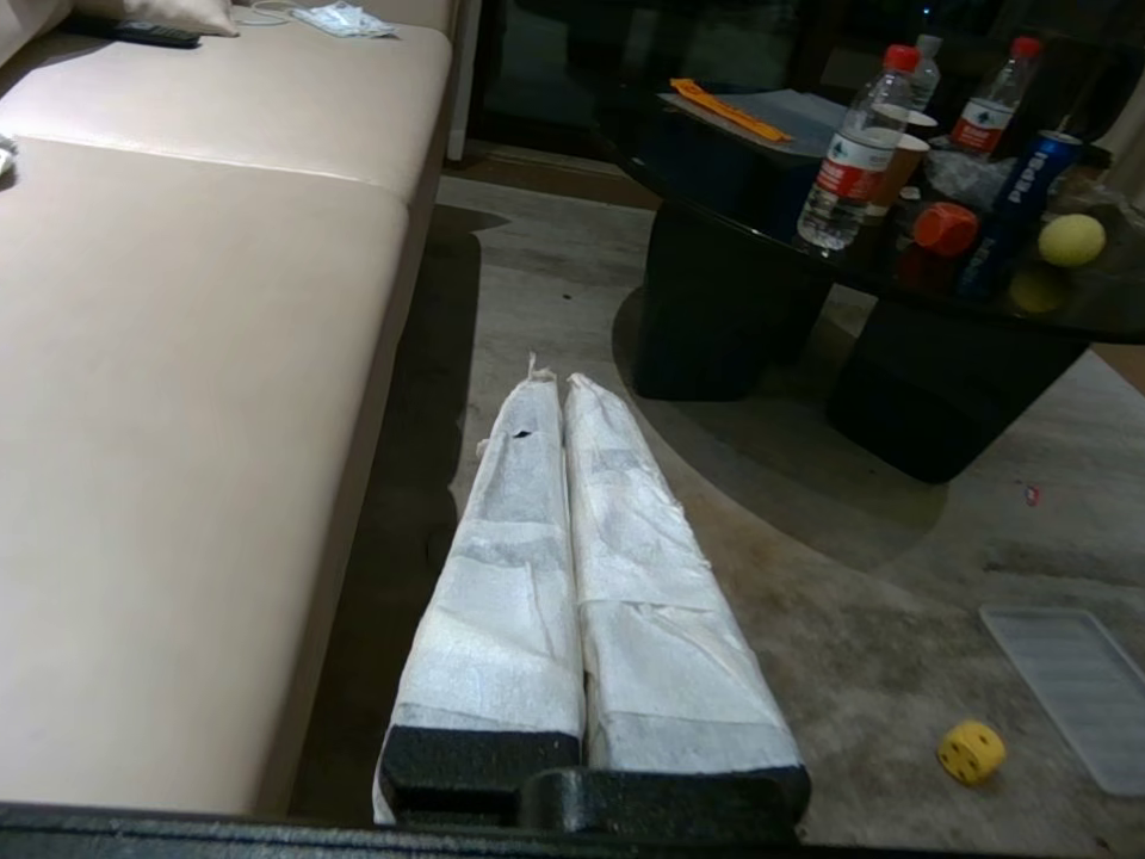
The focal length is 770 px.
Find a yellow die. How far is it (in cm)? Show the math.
Pixel: (971, 753)
Edges: (949, 775), (994, 729)
Span in the image = √((994 − 949)² + (775 − 729)²) = 64 px
True span ≈ 7.3 cm
Depth = focal length × true span ÷ span in the image = 770 × 7.3 ÷ 64 = 87.8 cm
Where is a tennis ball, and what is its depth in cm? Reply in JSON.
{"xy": [1071, 239], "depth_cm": 95.4}
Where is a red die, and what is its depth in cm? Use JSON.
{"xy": [946, 226], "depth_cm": 92.3}
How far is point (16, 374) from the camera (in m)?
0.484
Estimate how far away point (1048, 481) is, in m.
1.400
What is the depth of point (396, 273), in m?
0.746
